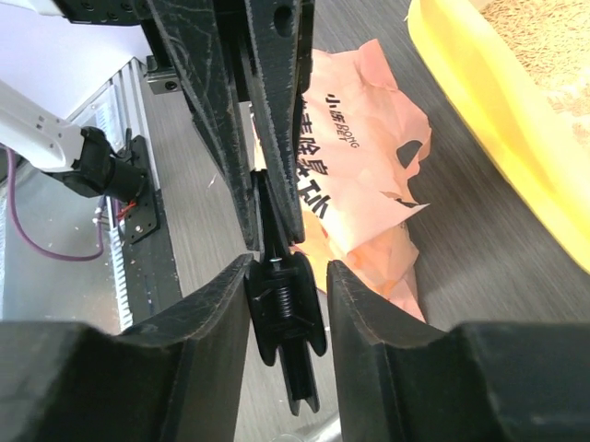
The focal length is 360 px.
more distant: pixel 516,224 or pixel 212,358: pixel 516,224
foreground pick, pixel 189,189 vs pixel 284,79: pixel 284,79
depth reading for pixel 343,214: 21.6 cm
